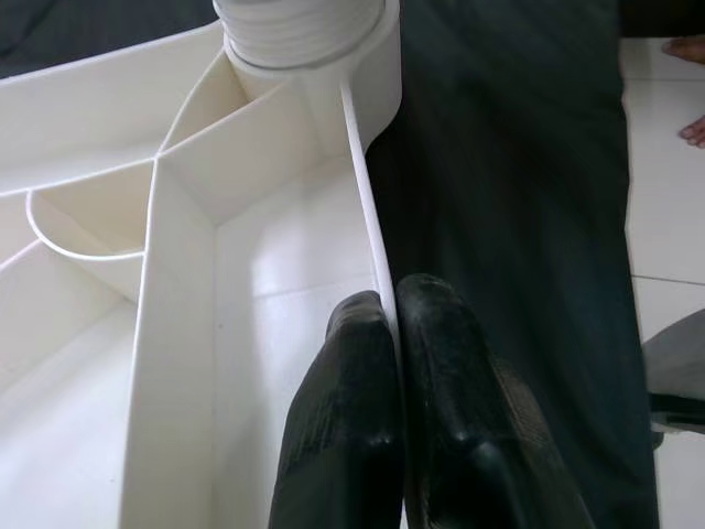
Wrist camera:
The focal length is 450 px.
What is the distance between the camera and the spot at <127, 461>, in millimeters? It's 98 mm away.
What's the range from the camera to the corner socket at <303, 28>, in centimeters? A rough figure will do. I'd say 15 cm.
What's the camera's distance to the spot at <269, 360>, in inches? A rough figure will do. It's roughly 6 in from the lens.
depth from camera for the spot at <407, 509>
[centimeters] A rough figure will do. It's roughly 7 cm from the lens.
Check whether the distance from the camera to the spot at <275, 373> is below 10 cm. no
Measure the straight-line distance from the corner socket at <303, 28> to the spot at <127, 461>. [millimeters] Estimated: 134 mm.
